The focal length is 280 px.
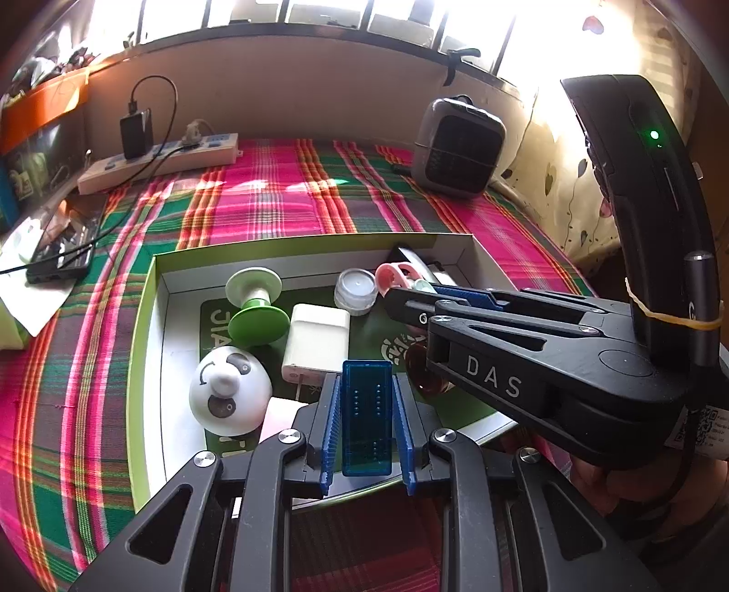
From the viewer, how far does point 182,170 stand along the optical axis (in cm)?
27.5

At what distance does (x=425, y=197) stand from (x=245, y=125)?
0.342 meters

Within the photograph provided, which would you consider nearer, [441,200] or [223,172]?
[223,172]

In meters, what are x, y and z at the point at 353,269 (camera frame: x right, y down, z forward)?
(-0.007, -0.026, 0.181)

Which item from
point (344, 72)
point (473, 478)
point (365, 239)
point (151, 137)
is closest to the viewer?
point (473, 478)

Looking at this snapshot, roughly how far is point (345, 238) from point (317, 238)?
0.019m

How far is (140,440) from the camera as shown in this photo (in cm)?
8.0

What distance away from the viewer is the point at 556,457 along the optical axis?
140 millimetres

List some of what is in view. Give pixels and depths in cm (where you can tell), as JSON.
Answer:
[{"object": "panda-faced dome", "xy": [228, 392], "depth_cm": 11.0}, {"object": "green-and-white spool", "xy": [255, 305], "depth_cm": 13.7}, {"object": "white adapter", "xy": [317, 346], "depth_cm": 13.8}, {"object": "translucent blue rectangular case", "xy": [367, 410], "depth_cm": 11.1}, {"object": "small clear jar", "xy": [358, 292]}, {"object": "green-rimmed box", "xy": [153, 328], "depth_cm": 12.4}]

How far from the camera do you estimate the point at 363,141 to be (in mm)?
449

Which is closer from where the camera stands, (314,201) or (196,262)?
(196,262)

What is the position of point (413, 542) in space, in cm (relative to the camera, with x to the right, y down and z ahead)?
(2.4, 11.3, 10.0)

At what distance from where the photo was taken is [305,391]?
0.140 m

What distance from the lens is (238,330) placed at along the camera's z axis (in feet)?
0.438

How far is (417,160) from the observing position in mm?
325

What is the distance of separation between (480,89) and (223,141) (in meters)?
0.482

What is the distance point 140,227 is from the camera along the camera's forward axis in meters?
0.192

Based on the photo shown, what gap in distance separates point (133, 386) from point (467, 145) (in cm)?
39.5
